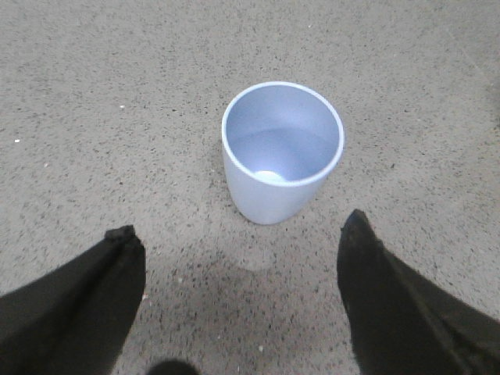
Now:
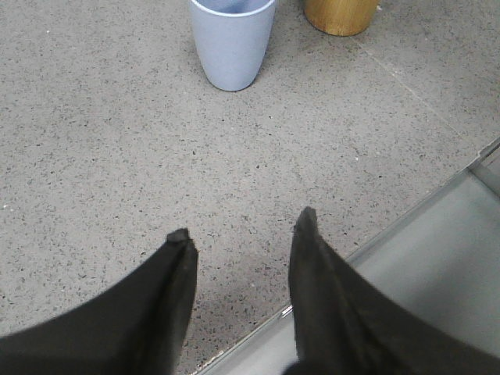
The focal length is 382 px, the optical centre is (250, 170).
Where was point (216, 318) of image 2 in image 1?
out of view
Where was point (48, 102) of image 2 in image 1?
[205, 173]
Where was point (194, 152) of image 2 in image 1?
hidden
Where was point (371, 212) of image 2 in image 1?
out of view
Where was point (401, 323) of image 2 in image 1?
on the gripper
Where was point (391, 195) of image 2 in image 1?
out of view
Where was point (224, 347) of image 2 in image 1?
out of view
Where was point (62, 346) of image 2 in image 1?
on the gripper
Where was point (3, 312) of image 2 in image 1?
out of view
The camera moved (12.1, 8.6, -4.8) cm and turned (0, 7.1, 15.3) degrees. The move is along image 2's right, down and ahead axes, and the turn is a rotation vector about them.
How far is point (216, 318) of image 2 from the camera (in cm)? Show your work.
Match in image 1: out of view, so can't triangulate
Depth ≈ 29.2 cm
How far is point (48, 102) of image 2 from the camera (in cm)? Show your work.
Match in image 1: (205, 173)
Lens distortion: small
Corrected for the turn = (205, 173) rotated by (0, -7.1, -15.3) degrees = (159, 191)
Parallax in x = 159 - 48 = 111 px
Pixels from centre = 159 - 250 = -91 px
Depth = (focal length · move right - pixels from centre · move ahead) / parallax = (382 · 12.1 - (-91) · (-4.8)) / 111 = (4622.2 - 436.8) / 111 = 4185.4 / 111 = 37.7 cm
